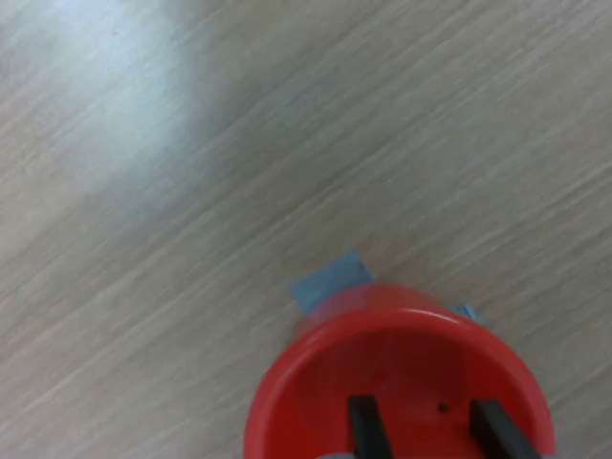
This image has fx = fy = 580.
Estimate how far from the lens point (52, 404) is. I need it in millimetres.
About 263 millimetres
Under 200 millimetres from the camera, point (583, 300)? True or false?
False
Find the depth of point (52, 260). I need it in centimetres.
About 25.5 centimetres
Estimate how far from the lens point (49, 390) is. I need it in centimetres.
About 26.2 centimetres
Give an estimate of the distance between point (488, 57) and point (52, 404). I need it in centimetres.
About 23.9 centimetres
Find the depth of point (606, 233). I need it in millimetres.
About 244 millimetres
